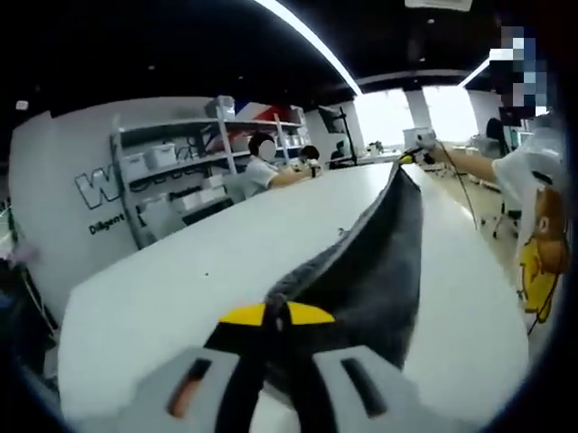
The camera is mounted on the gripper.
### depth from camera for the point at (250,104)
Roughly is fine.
Depth: 404 centimetres.

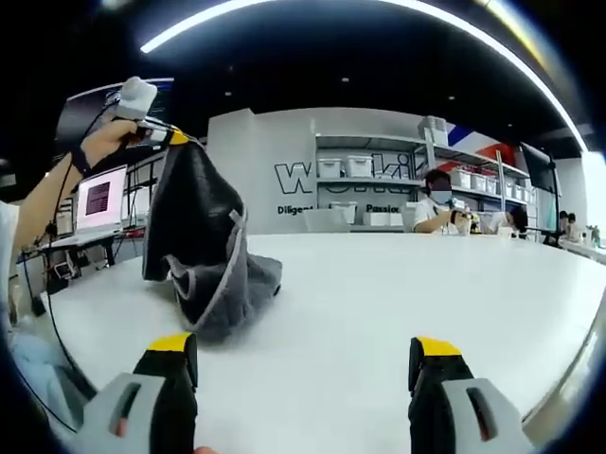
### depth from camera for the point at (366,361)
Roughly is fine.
Depth: 16 centimetres.

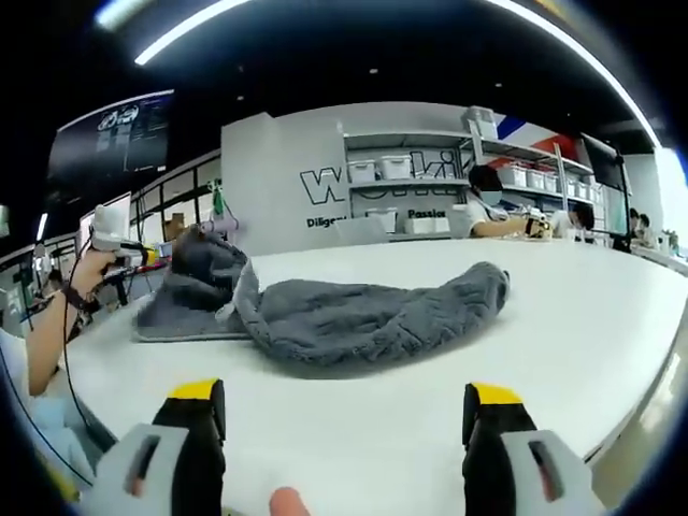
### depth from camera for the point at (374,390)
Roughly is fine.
Depth: 18 centimetres.

